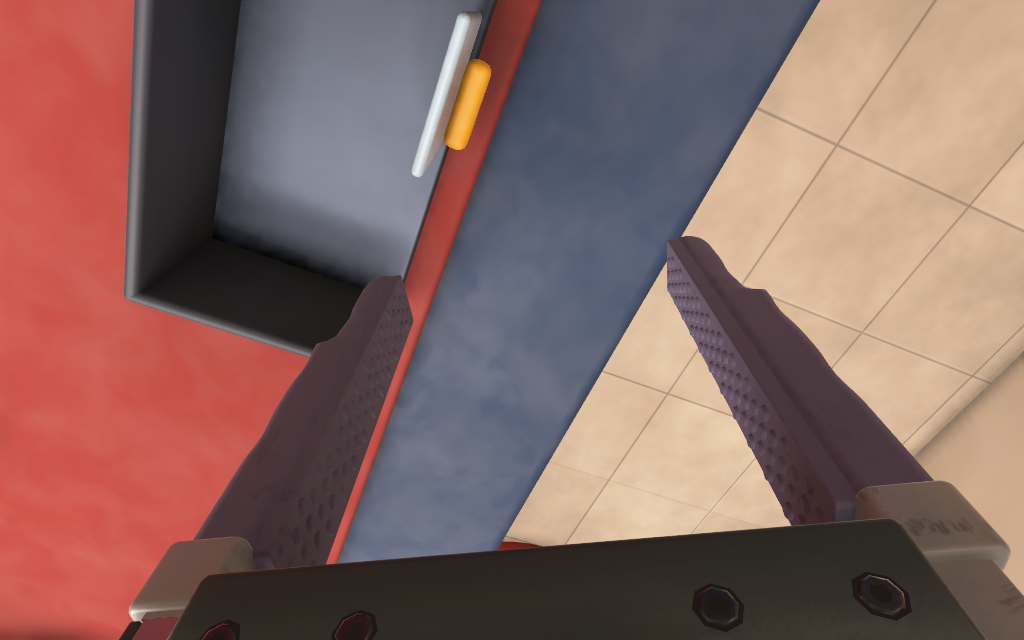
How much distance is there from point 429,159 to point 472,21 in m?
0.043

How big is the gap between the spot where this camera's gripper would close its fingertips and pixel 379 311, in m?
0.049

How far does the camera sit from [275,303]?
217 mm

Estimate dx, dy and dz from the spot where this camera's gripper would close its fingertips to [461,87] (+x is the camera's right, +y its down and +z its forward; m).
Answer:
(-0.023, -0.060, 0.000)

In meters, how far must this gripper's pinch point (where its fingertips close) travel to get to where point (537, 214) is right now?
0.085

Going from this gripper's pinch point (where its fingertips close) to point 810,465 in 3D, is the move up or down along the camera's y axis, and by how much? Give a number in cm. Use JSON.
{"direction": "down", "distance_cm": 3.3}

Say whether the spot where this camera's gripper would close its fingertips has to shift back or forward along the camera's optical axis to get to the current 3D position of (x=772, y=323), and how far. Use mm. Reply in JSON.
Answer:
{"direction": "back", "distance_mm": 56}

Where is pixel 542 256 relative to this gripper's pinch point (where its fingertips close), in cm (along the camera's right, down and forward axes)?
(0.7, -1.8, 8.7)

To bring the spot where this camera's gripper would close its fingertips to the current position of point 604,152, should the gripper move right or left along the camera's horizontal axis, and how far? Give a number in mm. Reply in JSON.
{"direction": "right", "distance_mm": 32}

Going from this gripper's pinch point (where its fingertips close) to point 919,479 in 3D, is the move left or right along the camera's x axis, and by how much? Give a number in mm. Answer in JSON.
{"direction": "right", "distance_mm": 49}

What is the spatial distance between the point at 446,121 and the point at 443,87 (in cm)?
3.6

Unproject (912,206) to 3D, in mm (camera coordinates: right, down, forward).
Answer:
(751, -213, 1010)

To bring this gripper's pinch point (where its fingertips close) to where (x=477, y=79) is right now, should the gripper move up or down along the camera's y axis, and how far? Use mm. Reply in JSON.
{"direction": "up", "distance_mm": 62}

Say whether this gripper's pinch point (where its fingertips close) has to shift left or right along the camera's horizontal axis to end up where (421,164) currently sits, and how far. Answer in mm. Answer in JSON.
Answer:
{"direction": "left", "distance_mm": 36}

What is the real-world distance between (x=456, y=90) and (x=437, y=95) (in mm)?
33

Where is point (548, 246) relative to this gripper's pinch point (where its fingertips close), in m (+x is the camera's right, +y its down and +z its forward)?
(0.010, -0.022, 0.084)

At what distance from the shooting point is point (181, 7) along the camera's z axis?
160 mm

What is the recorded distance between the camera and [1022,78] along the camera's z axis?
89.9 cm

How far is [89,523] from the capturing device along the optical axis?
1.124ft

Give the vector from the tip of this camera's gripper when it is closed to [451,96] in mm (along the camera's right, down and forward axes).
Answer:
(-27, -62, 10)
